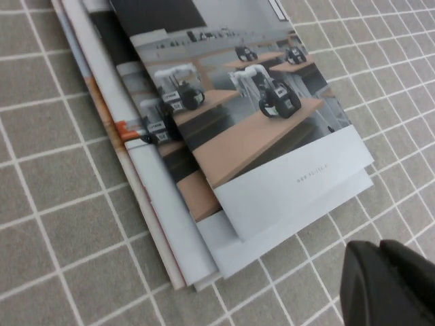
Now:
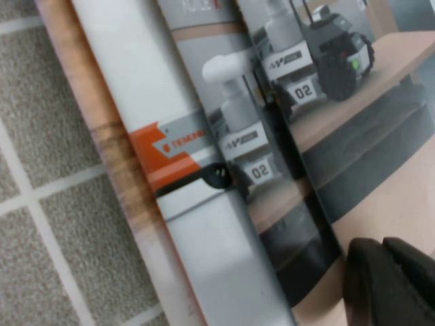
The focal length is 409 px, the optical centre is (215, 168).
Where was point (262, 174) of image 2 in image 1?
[163, 137]
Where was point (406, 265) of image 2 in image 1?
on the gripper
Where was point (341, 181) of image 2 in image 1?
[197, 143]
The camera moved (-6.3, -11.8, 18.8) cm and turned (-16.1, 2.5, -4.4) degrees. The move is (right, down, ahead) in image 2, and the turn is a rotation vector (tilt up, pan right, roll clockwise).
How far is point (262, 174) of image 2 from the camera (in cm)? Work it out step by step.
Match in image 1: (163, 137)
Lens distortion: small
Corrected for the turn = (163, 137) rotated by (16.1, -2.5, 4.4) degrees = (148, 10)
Shift in y = 10 - 174 = -164 px
Pixels from centre = 10 - 168 = -158 px
Depth = (focal length * move down - pixels from centre * move ahead) / shift = (409 * (-11.8) - (-158) * 18.8) / (-164) = (-4826.2 - (-2970.4)) / (-164) = -1855.8 / (-164) = 11.3 cm
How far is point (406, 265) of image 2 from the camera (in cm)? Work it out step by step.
Match in image 1: it moves with the camera, so can't triangulate
Depth ≈ 9.4 cm
